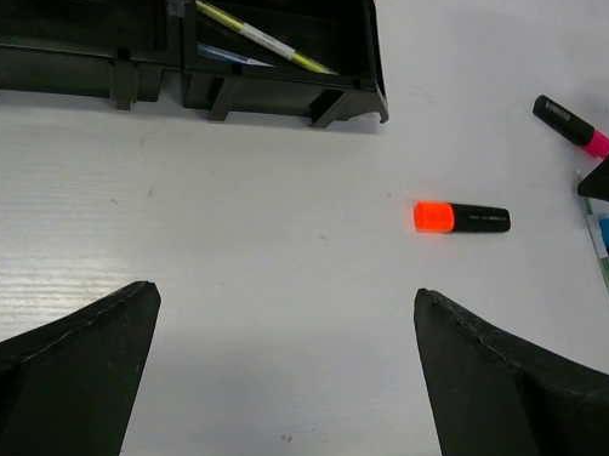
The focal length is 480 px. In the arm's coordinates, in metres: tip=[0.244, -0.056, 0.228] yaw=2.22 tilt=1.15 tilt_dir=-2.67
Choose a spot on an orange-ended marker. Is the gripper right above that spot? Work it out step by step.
Orange-ended marker: at (436, 217)
Where the gripper would land: (185, 329)
Gap right in the picture ≈ 0.212 m
Gap up in the picture ≈ 0.102 m
Picture right, in the arm's axes = (cos(yaw), sin(yaw)) = (cos(2.22), sin(2.22)) = (-0.605, 0.797)
Picture up, in the arm's axes = (-sin(yaw), cos(yaw)) = (-0.797, -0.605)
Move = gap right × picture right + gap up × picture up = 0.212 × (-0.605, 0.797) + 0.102 × (-0.797, -0.605) = (-0.210, 0.107) m
New position = tip + move = (0.244, -0.056) + (-0.210, 0.107) = (0.034, 0.051) m
Length of the move = √((-0.210)² + 0.107²) = 0.236 m
Lined up (within 0.02 m)? 0.236 ≥ 0.02, so no
